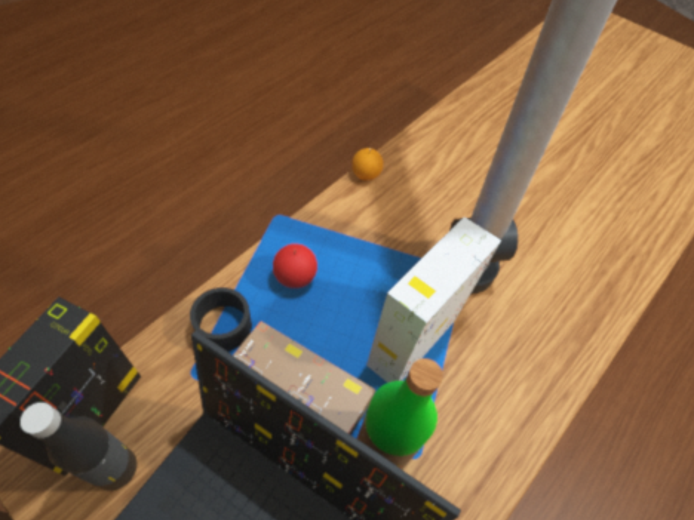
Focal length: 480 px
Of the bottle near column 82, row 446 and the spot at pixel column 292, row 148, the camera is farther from the spot at pixel column 292, row 148.
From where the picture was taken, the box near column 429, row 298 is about 57.7 cm away.
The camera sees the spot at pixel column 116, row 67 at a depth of 213.7 cm.
